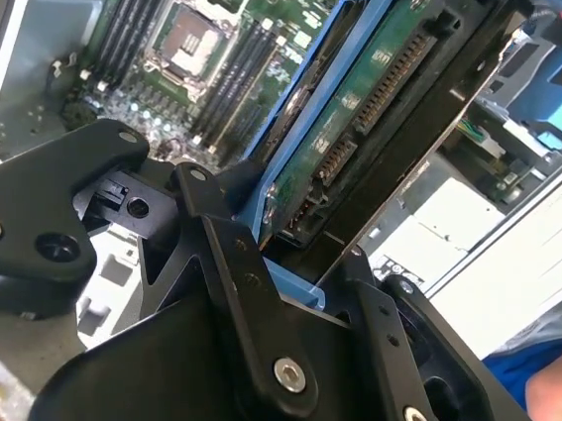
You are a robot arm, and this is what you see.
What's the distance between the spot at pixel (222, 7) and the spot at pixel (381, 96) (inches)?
approx 13.4 inches
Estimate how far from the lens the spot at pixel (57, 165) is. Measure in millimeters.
The camera is 84 millimeters from the spot at pixel (57, 165).
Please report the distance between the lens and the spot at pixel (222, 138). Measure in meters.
That's 0.455 meters.
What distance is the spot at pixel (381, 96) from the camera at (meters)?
Estimated at 0.114 meters.
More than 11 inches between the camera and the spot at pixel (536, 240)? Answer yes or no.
yes
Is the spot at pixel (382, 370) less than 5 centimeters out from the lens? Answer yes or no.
no
